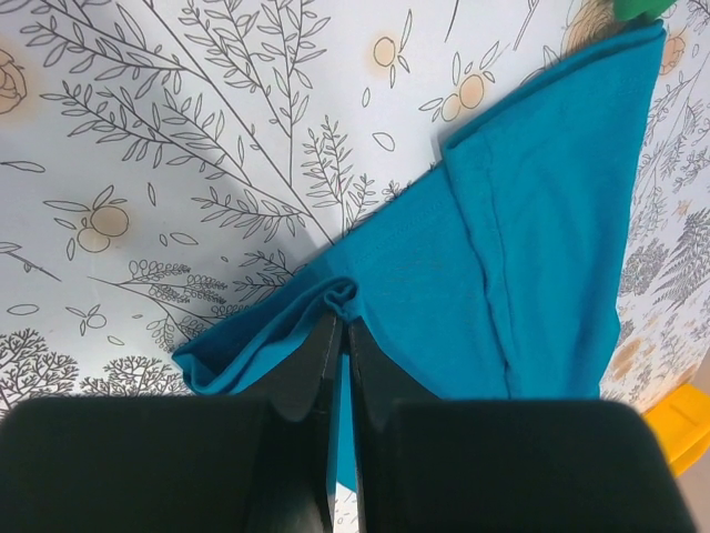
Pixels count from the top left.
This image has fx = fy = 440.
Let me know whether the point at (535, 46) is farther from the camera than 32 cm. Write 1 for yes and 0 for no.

0

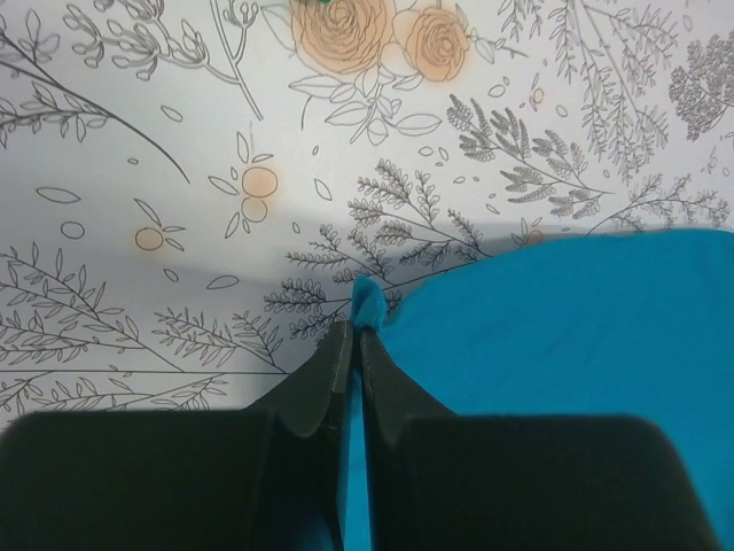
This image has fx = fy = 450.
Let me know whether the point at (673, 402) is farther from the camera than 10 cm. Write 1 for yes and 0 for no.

1

